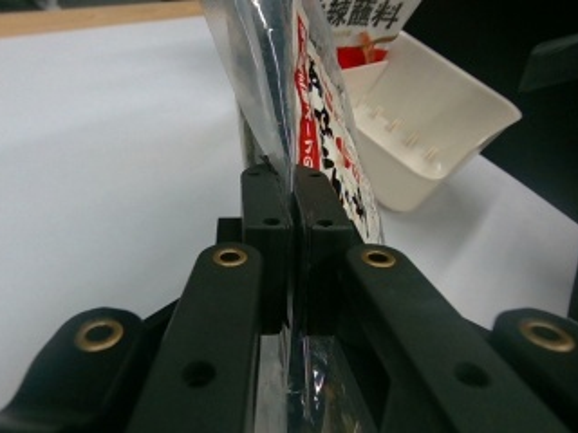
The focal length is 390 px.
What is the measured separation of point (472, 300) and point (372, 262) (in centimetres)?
28.1

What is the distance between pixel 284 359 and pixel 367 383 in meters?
0.03

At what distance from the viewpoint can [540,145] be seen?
0.52 meters

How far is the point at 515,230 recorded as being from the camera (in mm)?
418

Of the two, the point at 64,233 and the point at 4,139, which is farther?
the point at 4,139

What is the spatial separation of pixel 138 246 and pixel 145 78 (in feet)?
0.64

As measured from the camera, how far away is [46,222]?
223mm

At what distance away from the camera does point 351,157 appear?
168 millimetres

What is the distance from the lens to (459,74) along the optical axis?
39.5 centimetres

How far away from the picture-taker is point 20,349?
17.6 cm

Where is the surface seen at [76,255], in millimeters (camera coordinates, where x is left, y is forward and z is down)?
(123, 217, 23)

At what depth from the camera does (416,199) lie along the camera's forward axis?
1.124 ft

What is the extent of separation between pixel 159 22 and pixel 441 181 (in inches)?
14.03

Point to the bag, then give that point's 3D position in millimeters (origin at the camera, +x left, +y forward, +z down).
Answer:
[315, 82], at (-9, 144, -49)

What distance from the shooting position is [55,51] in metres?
0.33

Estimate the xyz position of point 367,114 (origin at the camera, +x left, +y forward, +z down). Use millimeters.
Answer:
(-88, 456, -116)

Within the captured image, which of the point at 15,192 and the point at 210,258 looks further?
the point at 15,192

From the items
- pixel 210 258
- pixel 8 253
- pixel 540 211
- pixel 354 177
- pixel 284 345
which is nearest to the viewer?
pixel 210 258
